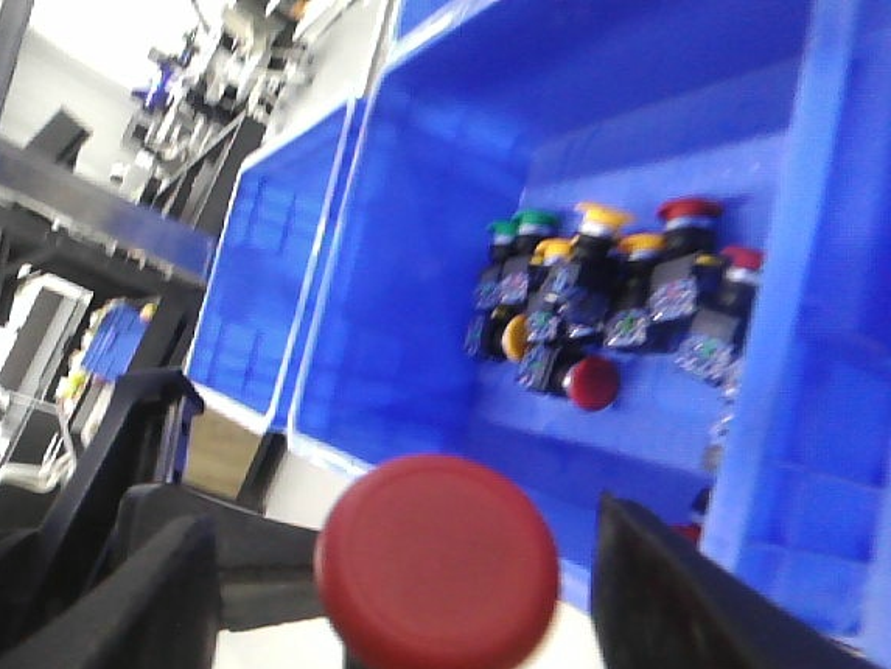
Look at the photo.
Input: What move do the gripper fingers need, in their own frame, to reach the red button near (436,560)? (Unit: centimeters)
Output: Relative to the jaws and in their own frame, the red button near (436,560) is 0.4 centimetres to the right, 0.1 centimetres up and 0.0 centimetres forward.
